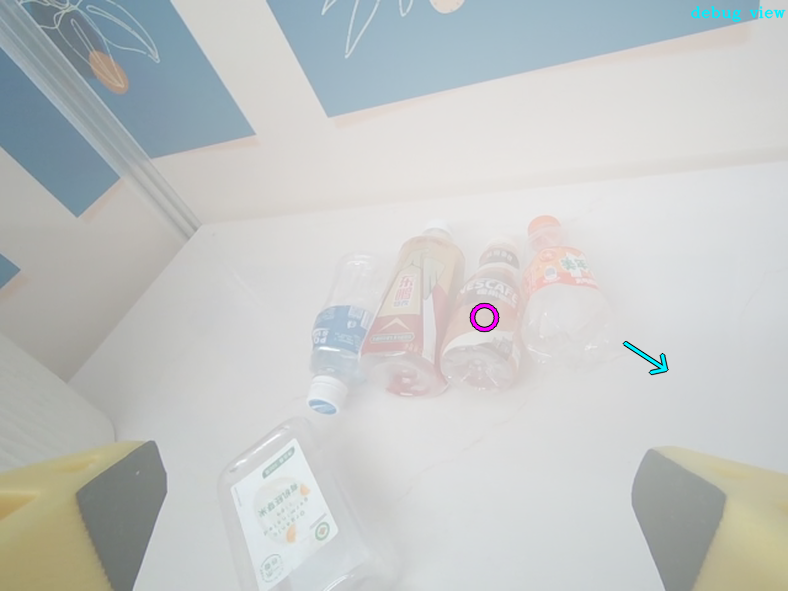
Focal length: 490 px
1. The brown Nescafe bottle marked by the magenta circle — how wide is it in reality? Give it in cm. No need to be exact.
5 centimetres.
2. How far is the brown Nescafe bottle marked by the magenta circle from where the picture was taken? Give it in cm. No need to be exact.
36 centimetres.
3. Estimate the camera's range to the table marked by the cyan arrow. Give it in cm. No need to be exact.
34 centimetres.
